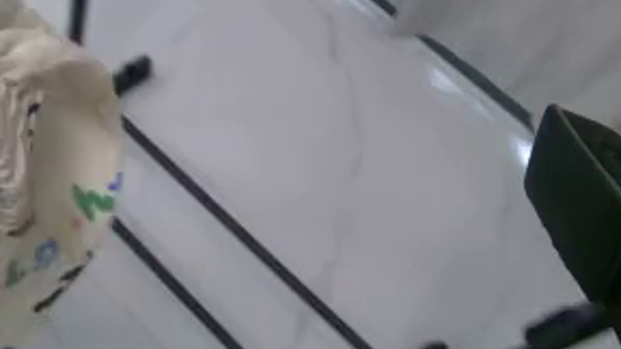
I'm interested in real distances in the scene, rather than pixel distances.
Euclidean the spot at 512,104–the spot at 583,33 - 0.2 metres
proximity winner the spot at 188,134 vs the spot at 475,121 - the spot at 188,134
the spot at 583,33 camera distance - 1.4 metres
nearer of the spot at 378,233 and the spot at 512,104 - the spot at 378,233
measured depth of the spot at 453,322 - 1.3 metres
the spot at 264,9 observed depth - 1.5 metres
